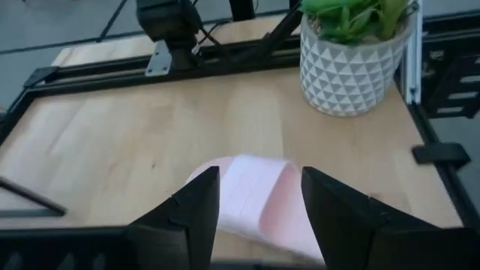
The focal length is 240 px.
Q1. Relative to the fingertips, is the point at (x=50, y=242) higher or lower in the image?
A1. lower

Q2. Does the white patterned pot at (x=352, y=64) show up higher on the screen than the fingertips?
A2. yep

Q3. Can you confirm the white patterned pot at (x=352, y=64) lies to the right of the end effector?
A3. yep

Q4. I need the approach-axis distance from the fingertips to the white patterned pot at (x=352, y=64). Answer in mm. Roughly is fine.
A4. 203 mm

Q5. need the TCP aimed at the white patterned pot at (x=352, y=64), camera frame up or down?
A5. up

